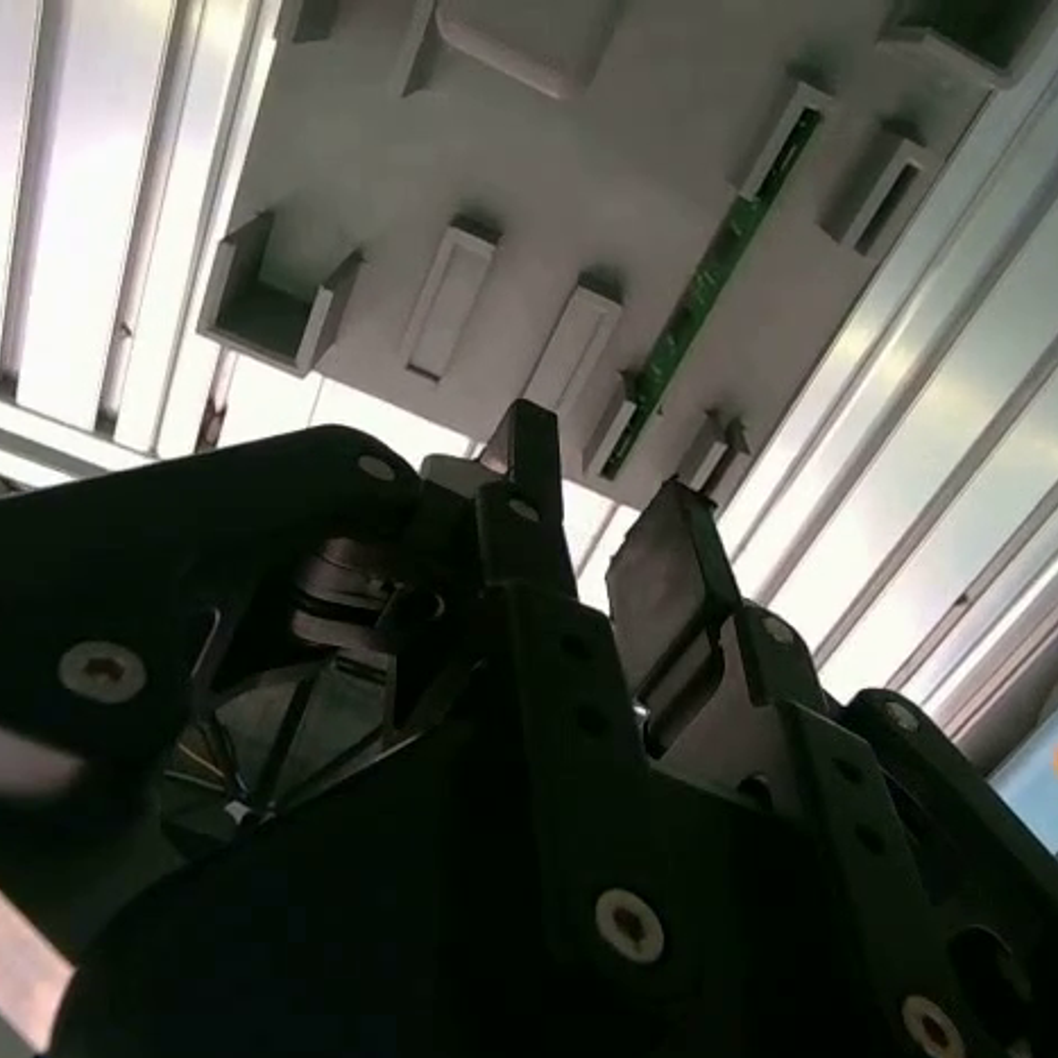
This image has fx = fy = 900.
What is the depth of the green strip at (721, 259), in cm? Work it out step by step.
True size ≈ 13.2 cm
Endpoints: (603, 467), (807, 109)
Apparent size = √((807 - 603)² + (467 - 109)²) = 412 px
Distance from the camera = focal length · true size / apparent size = 900 · 13.2 / 412 = 28.8 cm
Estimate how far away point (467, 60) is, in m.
0.278
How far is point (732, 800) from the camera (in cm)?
9.3
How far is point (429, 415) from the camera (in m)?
0.341
